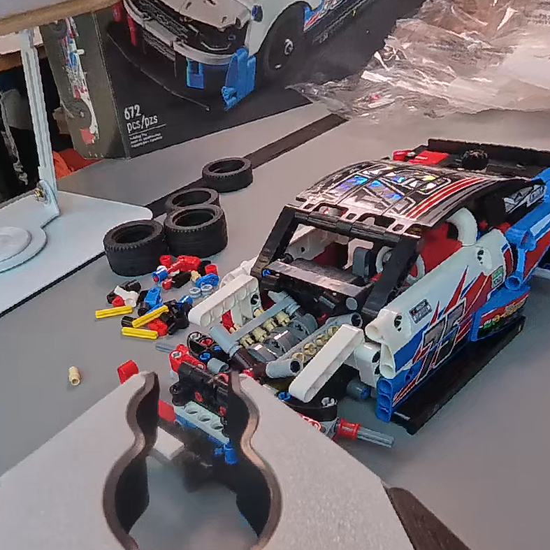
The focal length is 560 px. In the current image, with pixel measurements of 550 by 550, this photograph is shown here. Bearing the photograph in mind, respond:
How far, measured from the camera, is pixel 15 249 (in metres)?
0.426

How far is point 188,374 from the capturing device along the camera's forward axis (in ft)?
0.780

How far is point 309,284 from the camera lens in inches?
10.27

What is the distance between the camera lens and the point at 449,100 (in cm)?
58.8

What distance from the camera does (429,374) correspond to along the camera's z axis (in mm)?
262

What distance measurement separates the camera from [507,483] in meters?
0.217
